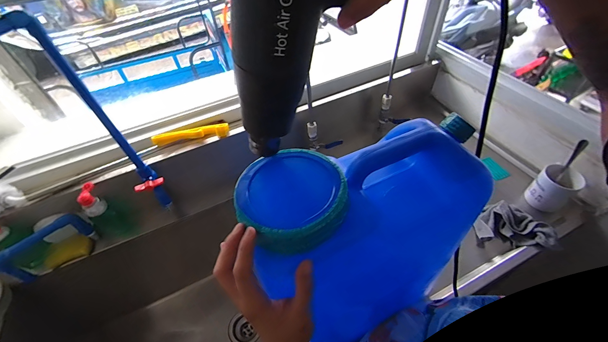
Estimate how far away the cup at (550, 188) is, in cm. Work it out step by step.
Opposite edges: (531, 207), (573, 169)
Real span parallel to the image plane ≈ 14.7 cm
Span in the image = √((573 - 531)² + (207 - 169)²) = 57 px
Focal length ≈ 280 px
Distance from the camera = focal length · real span / span in the image = 280 · 14.7 / 57 = 72.2 cm
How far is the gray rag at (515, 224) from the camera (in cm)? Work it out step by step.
Opposite edges: (473, 227), (554, 228)
Real span parallel to the image plane ≈ 20.3 cm
Span in the image = √((554 - 473)² + (228 - 227)²) = 81 px
Distance from the camera = focal length · real span / span in the image = 280 · 20.3 / 81 = 70.2 cm
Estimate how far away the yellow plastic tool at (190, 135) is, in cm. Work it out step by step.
Opposite edges: (151, 140), (229, 129)
Real span parallel to the image plane ≈ 22.0 cm
Span in the image = √((229 - 151)² + (140 - 129)²) = 79 px
Distance from the camera = focal length · real span / span in the image = 280 · 22.0 / 79 = 78.0 cm
